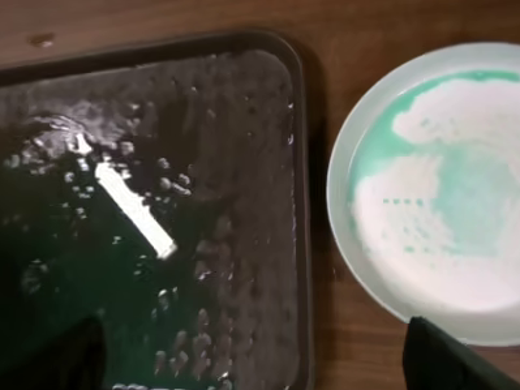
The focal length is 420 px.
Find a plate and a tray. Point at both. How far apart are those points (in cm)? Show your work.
Plate: pixel (493, 196), depth ≈ 27.5 cm
Tray: pixel (102, 221), depth ≈ 36.1 cm
Difference in the image plane ≈ 28.7 cm
Depth difference = 36.1 - 27.5 = 8.6 cm
Distance = √(difference in the image plane² + depth difference²) = √(28.7² + 8.6²) = 30.0 cm
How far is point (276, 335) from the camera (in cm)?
30.8
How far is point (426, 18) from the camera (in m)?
0.31
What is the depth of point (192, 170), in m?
0.34
